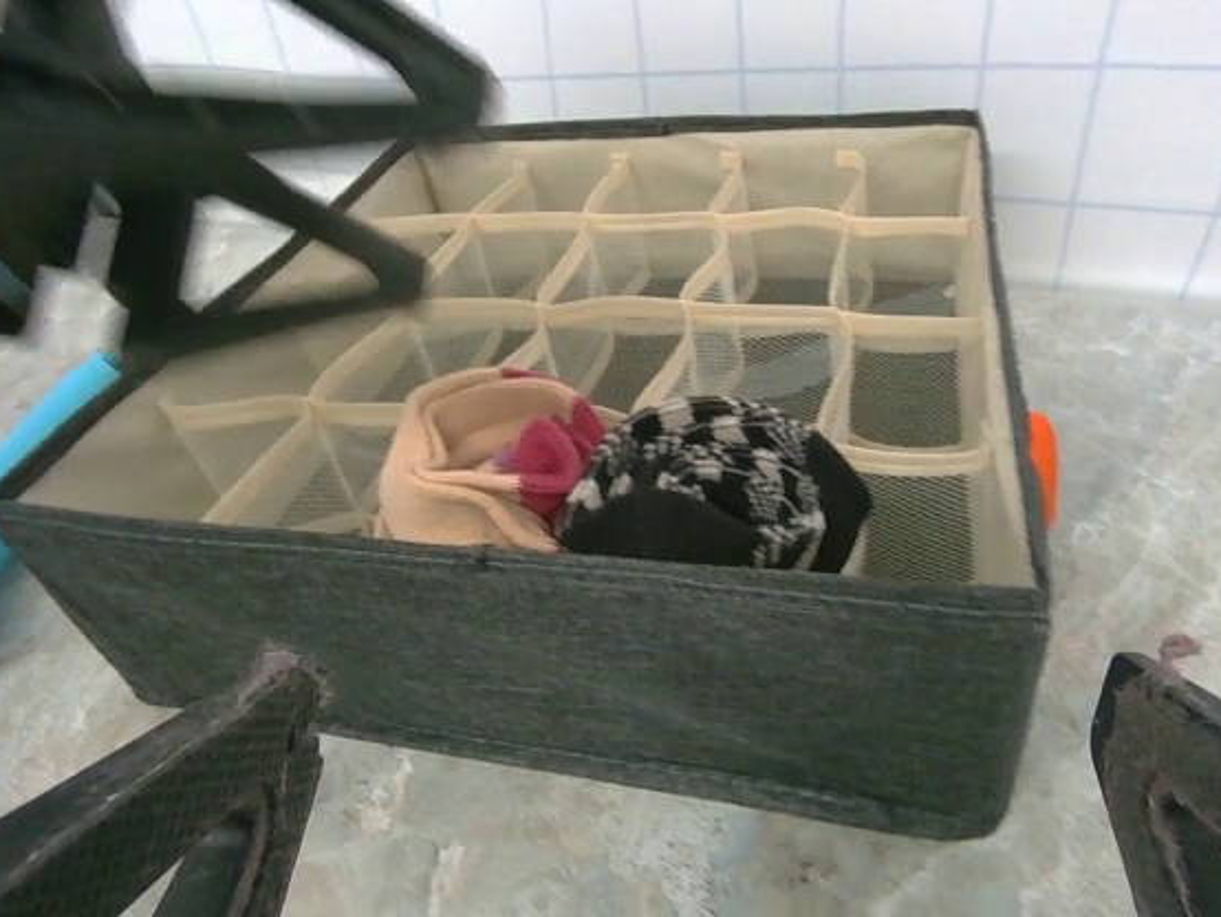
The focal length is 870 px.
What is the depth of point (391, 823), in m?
0.28
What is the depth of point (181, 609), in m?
0.27
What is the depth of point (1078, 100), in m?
0.47
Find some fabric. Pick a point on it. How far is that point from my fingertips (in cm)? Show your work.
Where the fingertips would meet: pixel (705, 704), depth ≈ 9.5 cm
Fabric: pixel (490, 448), depth ≈ 27.8 cm
Ahead = object depth − fingertip depth = 27.8 − 9.5 = 18.3 cm
Right of the fingertips ≈ -6.5 cm
Down from the fingertips ≈ -1.6 cm
Straight-line distance = √(ahead² + right² + down²) = √(18.3² + (-6.5)² + (-1.6)²) = 19.5 cm
